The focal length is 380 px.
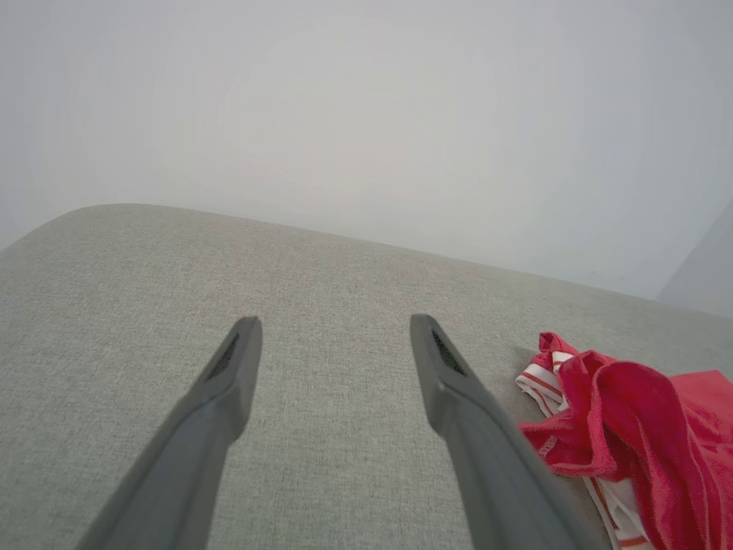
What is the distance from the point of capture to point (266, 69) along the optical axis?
476 mm

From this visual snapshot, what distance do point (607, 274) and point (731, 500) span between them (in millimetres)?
591

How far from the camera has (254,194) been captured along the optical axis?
566 mm

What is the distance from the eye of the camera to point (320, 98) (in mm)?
503

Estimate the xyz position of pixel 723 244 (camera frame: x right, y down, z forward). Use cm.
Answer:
(67.1, -5.7, 71.7)

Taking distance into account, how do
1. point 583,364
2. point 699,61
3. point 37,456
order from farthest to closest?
point 699,61 > point 583,364 > point 37,456

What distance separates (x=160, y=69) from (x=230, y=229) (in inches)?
10.76

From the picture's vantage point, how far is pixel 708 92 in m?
0.547

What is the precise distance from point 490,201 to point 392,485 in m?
0.510

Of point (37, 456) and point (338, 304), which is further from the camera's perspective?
point (338, 304)

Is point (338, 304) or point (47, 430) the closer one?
point (47, 430)

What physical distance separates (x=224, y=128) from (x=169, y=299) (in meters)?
0.333

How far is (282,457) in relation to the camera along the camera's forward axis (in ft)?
0.638

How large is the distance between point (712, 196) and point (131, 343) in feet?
2.870

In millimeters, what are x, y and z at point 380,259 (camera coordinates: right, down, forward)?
(13, -16, 385)

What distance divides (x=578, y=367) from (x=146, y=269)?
0.322 m

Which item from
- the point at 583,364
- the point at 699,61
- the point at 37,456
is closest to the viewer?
the point at 37,456

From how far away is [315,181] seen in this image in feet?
1.855

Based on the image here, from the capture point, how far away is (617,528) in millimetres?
206

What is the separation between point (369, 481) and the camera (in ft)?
0.644

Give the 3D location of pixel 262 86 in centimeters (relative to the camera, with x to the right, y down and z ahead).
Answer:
(-14.2, -25.6, 48.7)

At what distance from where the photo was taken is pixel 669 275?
735mm

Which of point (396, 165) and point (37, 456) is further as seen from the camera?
point (396, 165)
